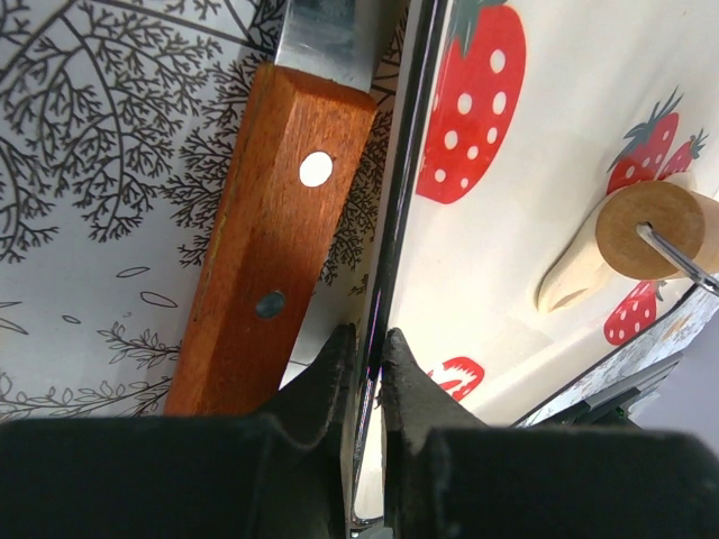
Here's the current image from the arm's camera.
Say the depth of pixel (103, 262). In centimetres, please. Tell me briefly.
Approximately 9 cm.
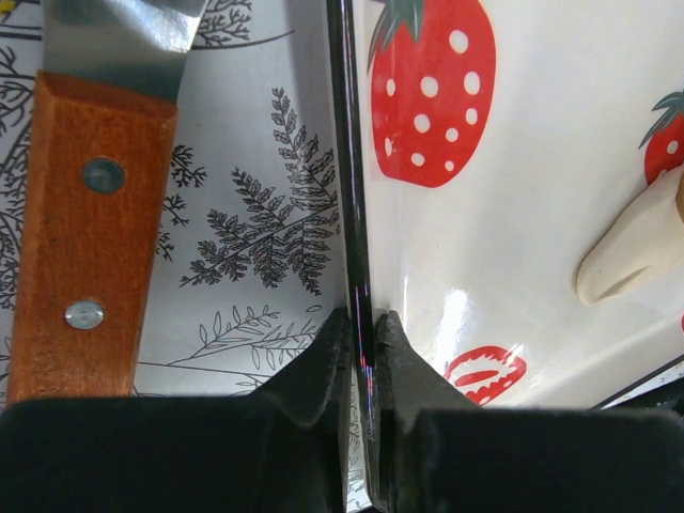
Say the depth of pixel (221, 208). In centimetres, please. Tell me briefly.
Approximately 11 cm.
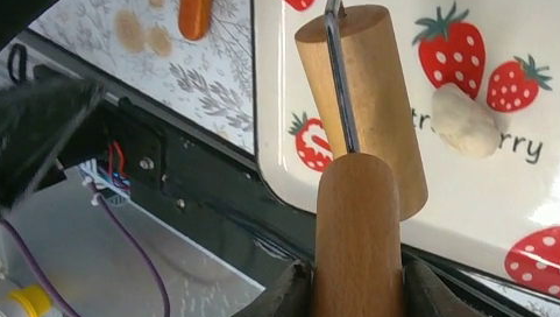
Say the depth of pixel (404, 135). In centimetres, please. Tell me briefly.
Approximately 22 cm.
